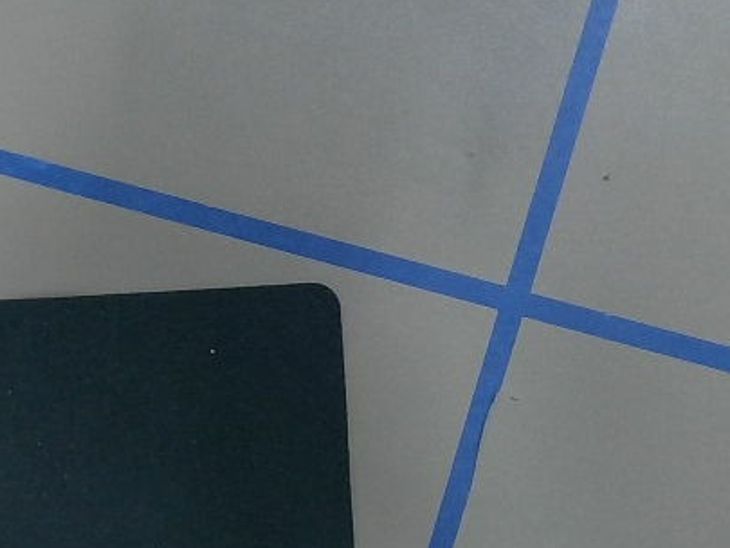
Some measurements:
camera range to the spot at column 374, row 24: 13 in.
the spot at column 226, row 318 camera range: 13 in.
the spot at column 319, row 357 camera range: 13 in.
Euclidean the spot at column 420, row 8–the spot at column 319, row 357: 6 in.
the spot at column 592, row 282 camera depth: 13 in.
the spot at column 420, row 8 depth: 13 in.
